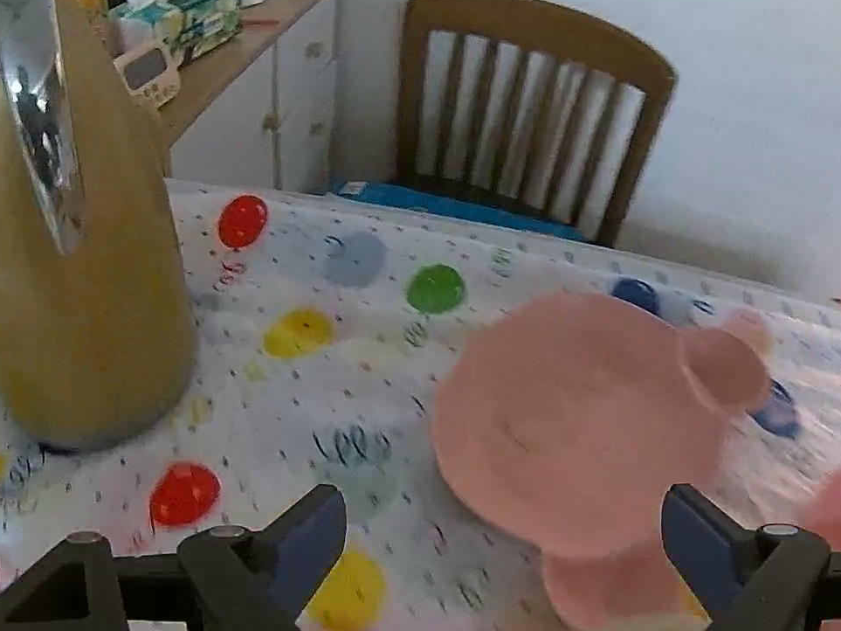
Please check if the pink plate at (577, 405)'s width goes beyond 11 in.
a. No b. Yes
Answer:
a.
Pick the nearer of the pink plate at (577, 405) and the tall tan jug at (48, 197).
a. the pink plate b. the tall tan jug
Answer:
b.
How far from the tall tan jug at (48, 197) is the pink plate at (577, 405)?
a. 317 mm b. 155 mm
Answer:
a.
